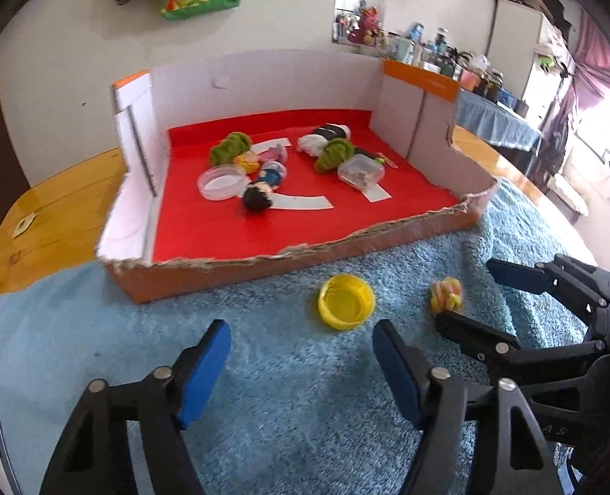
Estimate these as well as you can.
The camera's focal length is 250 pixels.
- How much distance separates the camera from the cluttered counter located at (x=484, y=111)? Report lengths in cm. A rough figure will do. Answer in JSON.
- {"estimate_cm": 70}
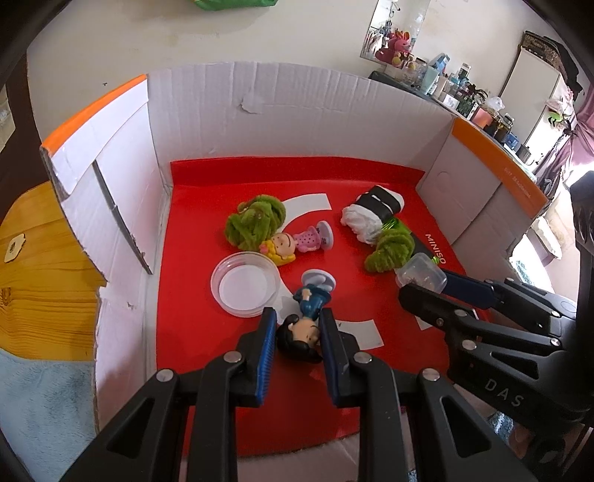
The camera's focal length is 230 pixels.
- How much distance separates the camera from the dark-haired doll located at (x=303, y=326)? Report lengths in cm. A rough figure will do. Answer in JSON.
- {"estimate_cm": 11}
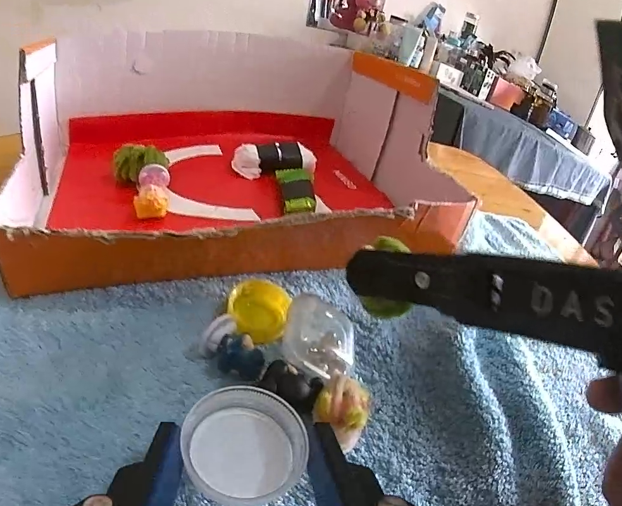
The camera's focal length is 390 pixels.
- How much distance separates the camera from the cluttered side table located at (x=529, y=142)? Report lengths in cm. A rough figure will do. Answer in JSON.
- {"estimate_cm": 99}
